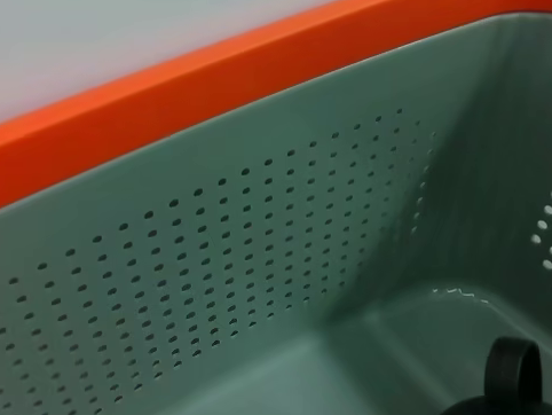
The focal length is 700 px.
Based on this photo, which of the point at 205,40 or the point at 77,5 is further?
the point at 205,40

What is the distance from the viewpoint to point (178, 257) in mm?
274

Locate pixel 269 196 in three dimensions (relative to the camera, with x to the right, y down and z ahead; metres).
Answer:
(-0.003, -0.004, 0.281)

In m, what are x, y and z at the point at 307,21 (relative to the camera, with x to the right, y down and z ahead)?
(0.011, -0.063, 0.238)

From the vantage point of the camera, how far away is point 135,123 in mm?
219

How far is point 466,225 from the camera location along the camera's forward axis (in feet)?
1.178

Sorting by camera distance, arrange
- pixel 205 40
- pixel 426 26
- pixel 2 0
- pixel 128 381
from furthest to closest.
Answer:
pixel 128 381, pixel 426 26, pixel 205 40, pixel 2 0

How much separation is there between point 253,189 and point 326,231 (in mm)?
58

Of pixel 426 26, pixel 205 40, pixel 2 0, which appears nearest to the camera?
pixel 2 0

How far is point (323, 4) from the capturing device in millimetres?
245

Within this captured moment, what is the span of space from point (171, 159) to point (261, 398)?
0.165m

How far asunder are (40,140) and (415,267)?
0.766 ft

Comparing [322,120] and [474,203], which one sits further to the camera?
[474,203]

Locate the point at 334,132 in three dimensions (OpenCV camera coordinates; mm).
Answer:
(23, -29, 275)

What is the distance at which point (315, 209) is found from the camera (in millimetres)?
302

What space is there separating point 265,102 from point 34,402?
0.509 ft

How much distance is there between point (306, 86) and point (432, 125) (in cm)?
7.8

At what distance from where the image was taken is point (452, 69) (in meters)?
0.286

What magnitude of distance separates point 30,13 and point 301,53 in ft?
0.304

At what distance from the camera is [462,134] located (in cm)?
31.8

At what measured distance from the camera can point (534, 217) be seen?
0.340 m

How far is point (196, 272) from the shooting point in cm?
28.7
